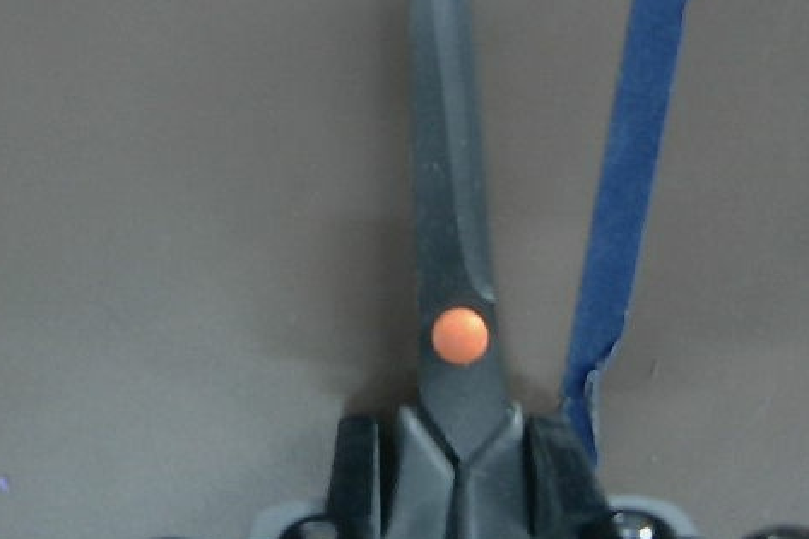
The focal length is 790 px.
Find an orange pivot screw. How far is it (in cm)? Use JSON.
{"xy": [460, 332], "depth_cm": 14.2}
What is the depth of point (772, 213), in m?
0.15
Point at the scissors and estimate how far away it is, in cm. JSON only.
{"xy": [486, 498], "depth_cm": 14.3}
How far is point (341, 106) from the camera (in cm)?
14.2
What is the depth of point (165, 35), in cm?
13.9
